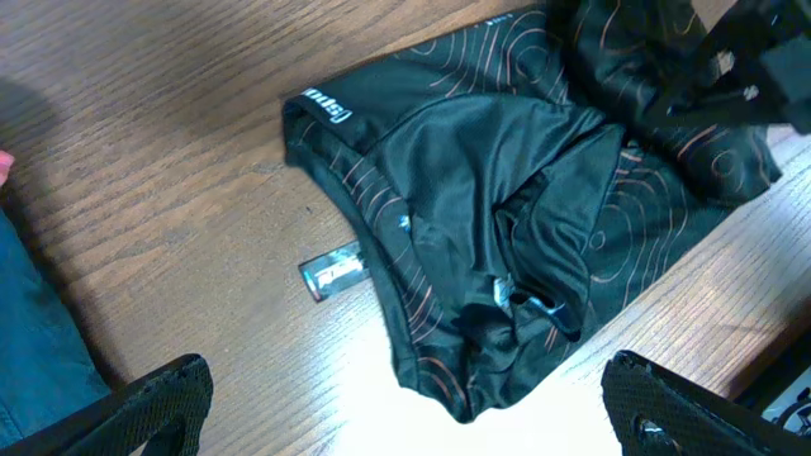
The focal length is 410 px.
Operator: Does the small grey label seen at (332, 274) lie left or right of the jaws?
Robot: left
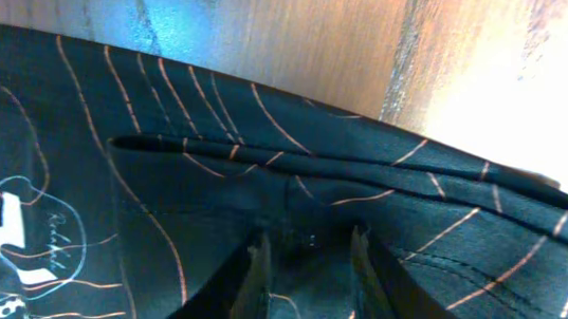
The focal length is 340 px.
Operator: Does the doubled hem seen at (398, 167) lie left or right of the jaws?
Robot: right
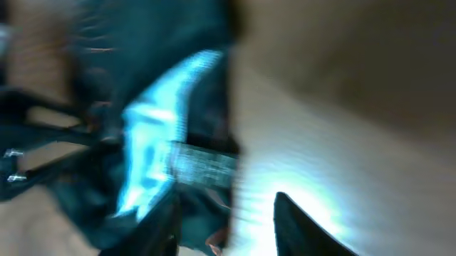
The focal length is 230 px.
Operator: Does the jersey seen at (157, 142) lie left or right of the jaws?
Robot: left
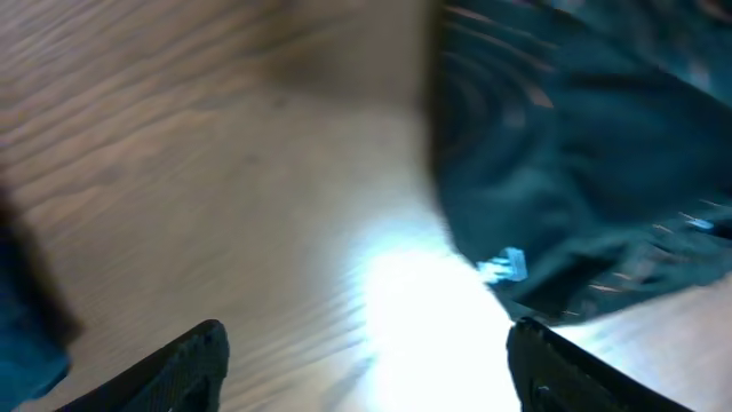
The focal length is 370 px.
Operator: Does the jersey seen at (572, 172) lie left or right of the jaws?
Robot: right
